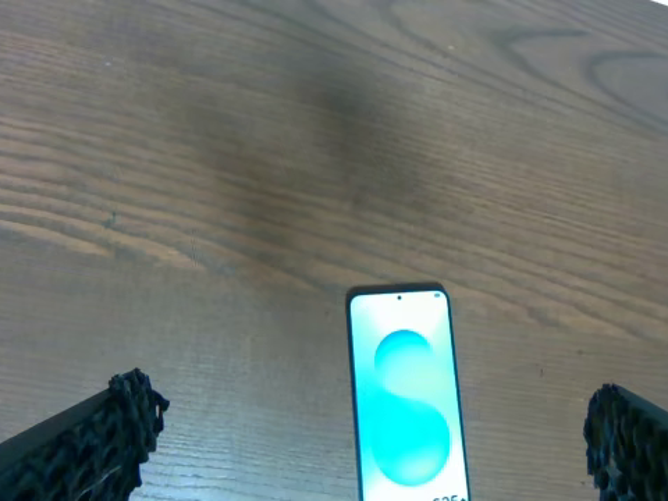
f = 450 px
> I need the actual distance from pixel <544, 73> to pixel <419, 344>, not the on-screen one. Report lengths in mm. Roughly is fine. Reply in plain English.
Pixel <419, 344> lies at a distance from pixel <544, 73> of about 275 millimeters.
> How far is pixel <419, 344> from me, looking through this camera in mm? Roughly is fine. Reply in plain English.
The camera is separated from pixel <419, 344> by 315 millimeters.
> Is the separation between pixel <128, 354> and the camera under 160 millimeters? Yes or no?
no
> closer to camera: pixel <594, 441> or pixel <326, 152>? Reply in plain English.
Of pixel <594, 441> and pixel <326, 152>, the shallower in depth is pixel <594, 441>.
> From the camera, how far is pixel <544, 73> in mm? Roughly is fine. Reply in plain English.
In this image, the depth of pixel <544, 73> is roughly 395 millimeters.
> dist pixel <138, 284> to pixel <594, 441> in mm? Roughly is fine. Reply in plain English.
The Euclidean distance from pixel <138, 284> to pixel <594, 441> measures 282 millimeters.
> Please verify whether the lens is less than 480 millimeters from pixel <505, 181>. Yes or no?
yes
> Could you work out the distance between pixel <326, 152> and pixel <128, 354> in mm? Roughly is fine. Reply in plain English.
The distance from pixel <326, 152> to pixel <128, 354> is 193 millimeters.
